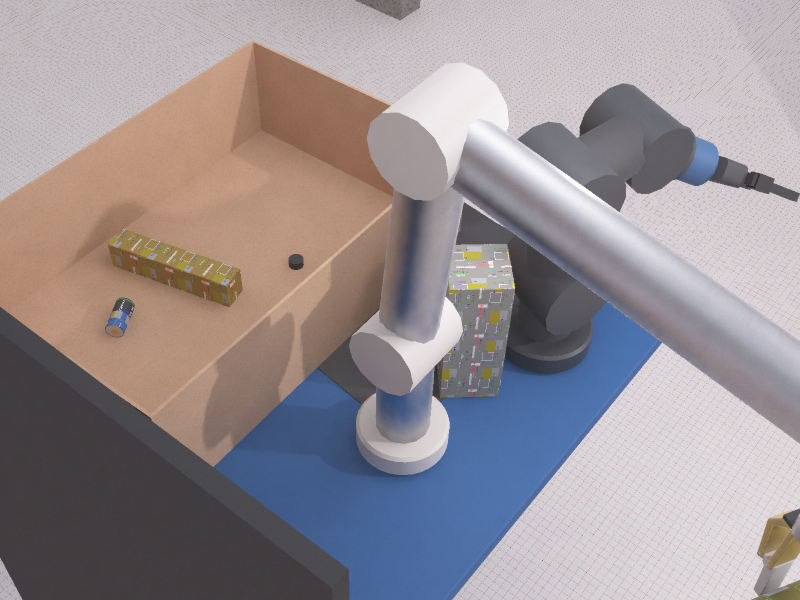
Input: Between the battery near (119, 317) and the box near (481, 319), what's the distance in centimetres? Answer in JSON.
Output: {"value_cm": 49}
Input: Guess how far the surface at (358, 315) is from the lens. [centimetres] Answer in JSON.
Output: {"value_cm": 136}
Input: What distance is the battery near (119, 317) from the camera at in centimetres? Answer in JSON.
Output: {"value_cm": 134}
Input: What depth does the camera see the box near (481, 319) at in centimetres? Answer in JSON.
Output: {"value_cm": 119}
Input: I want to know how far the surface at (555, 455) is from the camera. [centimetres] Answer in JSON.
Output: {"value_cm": 124}
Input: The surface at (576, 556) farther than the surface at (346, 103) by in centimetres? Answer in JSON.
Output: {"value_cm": 50}
